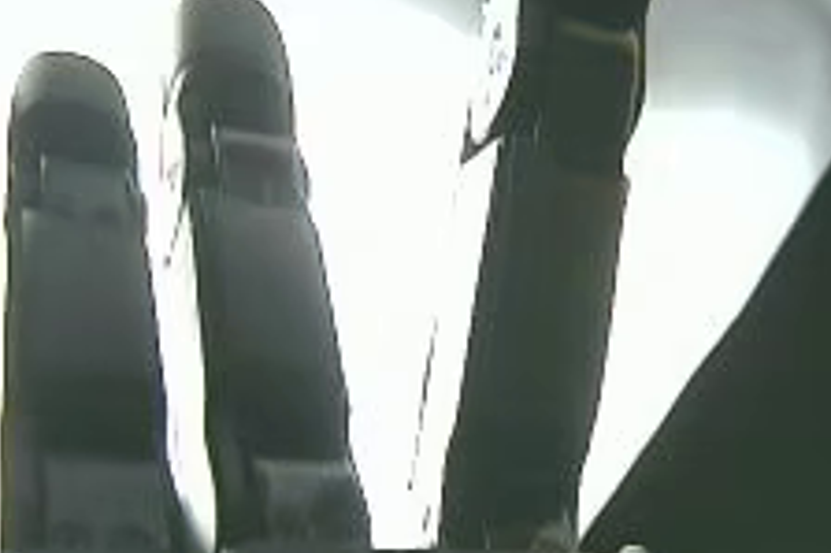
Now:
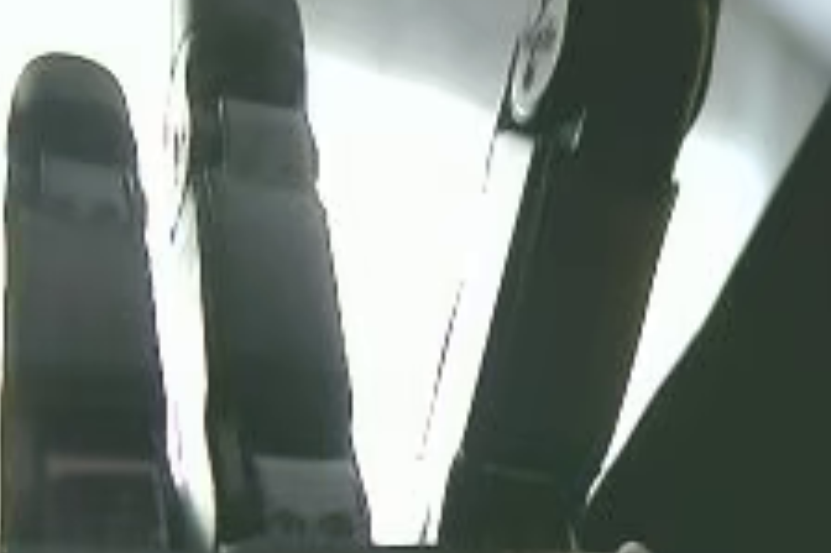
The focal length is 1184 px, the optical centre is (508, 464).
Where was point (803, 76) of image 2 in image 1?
out of view
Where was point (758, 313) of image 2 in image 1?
[794, 302]
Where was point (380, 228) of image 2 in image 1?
[457, 176]
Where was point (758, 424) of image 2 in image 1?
[788, 411]
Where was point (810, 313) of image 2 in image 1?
out of view
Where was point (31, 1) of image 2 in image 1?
out of view
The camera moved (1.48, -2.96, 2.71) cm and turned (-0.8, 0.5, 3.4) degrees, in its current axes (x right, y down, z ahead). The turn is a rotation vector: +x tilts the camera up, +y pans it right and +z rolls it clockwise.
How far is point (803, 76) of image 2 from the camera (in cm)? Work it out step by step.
Same point in image 1: out of view, so can't triangulate
Estimated depth ≈ 53.8 cm
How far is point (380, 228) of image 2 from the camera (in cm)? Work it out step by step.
Same point in image 1: (457, 176)
Lens distortion: small
With the camera's turn undone = (457, 176) rotated by (0.8, -0.5, -3.4) degrees = (429, 162)
Disparity in y = 162 - 228 = -66 px
Pixels from centre = 162 - 464 = -302 px
Depth = (focal length × move down - pixels from centre × move ahead) / disparity = (1184 × (-2.96) - (-302) × 2.71) / (-66) = (-3504.64 - (-818.42)) / (-66) = -2686.22 / (-66) = 40.7 cm
